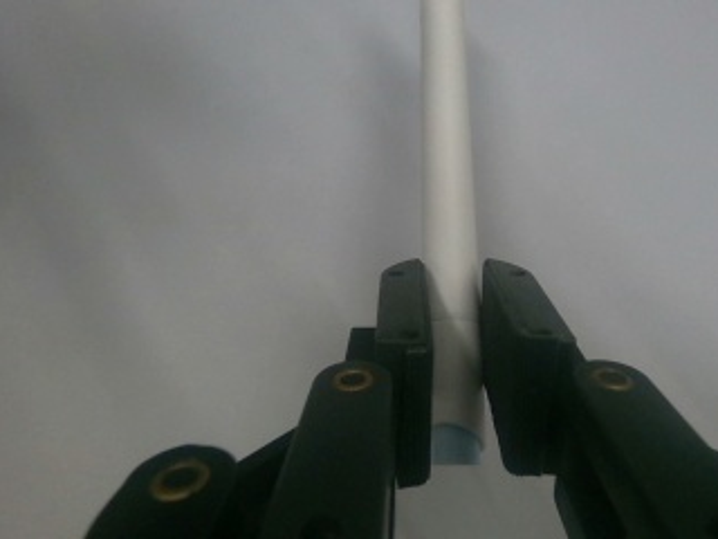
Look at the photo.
**Question:** Tell me the distance from the viewpoint to the white pen at (447, 144).
**Answer:** 10.8 centimetres

**Question:** What's the camera's distance to the surface at (270, 93)?
**Answer:** 17.3 centimetres

**Question:** Tell me if the surface at (458, 124) is farther away than the surface at (72, 108). Yes or no?
**Answer:** No

**Question:** Which one is more in the foreground, the surface at (528, 302) or the surface at (129, 266)?
**Answer:** The surface at (528, 302)

**Question:** What's the 3D distance the white pen at (447, 144) to the surface at (528, 302)?
**Answer:** 4.5 centimetres

**Question:** How far into the scene is the surface at (389, 117), counting from the camera?
**Answer:** 16.7 centimetres

